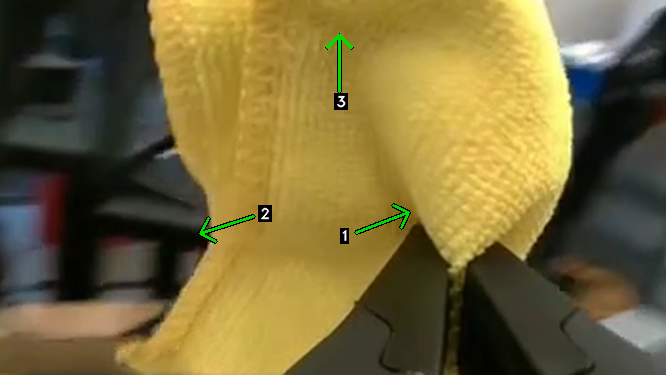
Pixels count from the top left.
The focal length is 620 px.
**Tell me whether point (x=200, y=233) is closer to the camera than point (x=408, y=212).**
no

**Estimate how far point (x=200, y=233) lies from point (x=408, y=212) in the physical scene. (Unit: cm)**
~82.3 centimetres

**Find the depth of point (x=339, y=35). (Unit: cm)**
~10.4 centimetres

